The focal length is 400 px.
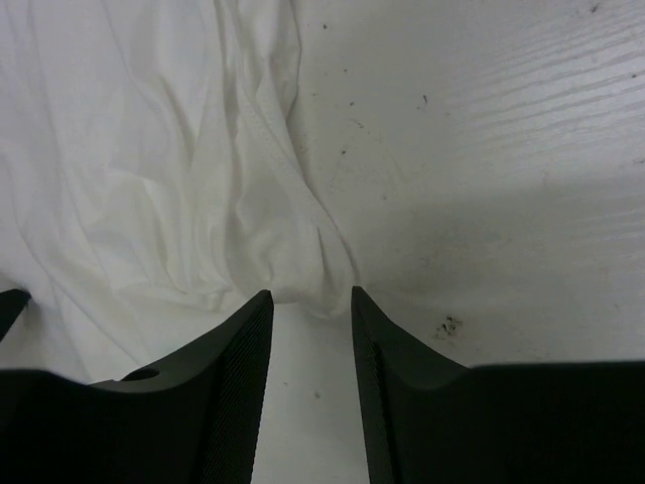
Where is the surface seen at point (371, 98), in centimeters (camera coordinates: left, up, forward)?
(-1.7, 5.3, 14.3)

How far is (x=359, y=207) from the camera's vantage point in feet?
0.500

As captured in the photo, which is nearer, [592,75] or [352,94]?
[592,75]

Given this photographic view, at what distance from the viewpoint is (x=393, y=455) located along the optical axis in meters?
0.065

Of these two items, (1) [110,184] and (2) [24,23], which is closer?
(1) [110,184]

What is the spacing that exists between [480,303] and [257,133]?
112 mm

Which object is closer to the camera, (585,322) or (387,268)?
(585,322)

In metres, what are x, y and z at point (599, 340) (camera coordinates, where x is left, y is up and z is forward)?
(-0.084, -0.029, 0.119)

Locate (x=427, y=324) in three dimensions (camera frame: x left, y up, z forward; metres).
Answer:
(-0.038, -0.029, 0.146)

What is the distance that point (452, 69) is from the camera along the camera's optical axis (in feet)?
0.419

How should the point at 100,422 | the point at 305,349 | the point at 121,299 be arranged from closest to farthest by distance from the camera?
the point at 100,422, the point at 305,349, the point at 121,299

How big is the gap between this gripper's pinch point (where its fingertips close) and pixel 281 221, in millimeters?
37

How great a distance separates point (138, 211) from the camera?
0.216 meters

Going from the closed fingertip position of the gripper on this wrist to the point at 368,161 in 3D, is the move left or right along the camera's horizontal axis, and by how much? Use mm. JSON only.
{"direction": "right", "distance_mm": 21}

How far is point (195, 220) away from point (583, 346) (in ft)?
0.542

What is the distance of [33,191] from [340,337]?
0.825 ft

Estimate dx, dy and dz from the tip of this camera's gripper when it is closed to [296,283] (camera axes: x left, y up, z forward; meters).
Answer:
(0.007, 0.003, 0.019)

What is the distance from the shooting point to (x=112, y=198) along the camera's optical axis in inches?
8.91

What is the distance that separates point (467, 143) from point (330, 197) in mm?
55

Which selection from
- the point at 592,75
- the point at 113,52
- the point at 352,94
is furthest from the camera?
the point at 113,52

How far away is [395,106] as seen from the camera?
13.9 centimetres

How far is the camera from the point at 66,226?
25.8cm

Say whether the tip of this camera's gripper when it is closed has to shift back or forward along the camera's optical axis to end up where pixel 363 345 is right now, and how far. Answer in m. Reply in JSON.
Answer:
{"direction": "back", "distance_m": 0.043}

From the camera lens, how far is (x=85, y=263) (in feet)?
0.828

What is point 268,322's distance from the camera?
0.137 m

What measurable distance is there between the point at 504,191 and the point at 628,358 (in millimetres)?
61

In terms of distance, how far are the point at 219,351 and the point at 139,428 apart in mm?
38
